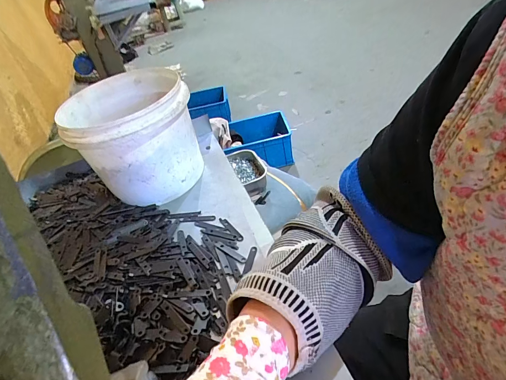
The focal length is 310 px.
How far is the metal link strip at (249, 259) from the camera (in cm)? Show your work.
Endpoints: (254, 246), (245, 274)
Real size ≈ 3.5 cm
Size in pixels = √((254 - 245)² + (274 - 246)²) = 29 px
Depth = focal length × real size / size in pixels = 310 × 3.5 / 29 = 37.4 cm
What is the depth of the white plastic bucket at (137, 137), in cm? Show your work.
Endpoints: (58, 134), (196, 135)
Real size ≈ 22.2 cm
Size in pixels = √((196 - 58)² + (135 - 134)²) = 138 px
Depth = focal length × real size / size in pixels = 310 × 22.2 / 138 = 49.9 cm
